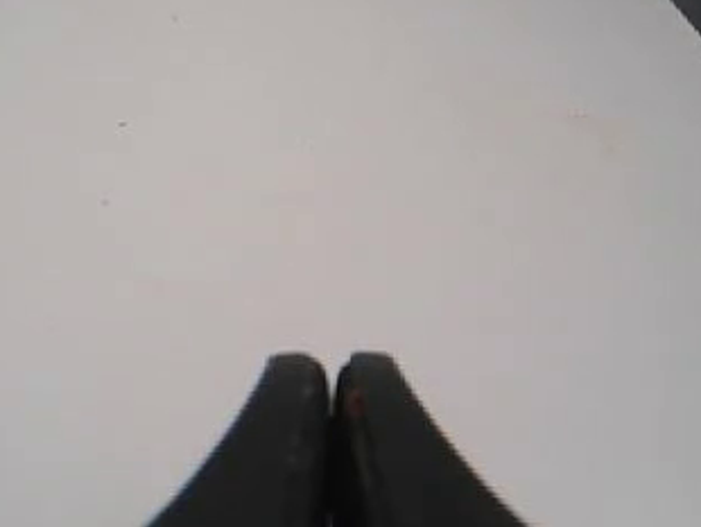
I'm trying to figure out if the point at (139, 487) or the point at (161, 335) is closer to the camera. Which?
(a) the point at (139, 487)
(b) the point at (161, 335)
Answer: (a)
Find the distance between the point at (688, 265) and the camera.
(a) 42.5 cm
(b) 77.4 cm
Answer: (a)
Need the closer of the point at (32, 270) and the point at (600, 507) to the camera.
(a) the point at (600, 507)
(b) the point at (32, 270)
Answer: (a)
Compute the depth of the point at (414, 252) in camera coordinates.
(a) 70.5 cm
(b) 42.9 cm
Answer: (b)
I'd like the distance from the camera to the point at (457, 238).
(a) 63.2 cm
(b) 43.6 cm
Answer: (b)
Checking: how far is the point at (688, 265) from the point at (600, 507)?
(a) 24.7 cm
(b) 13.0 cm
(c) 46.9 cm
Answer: (b)
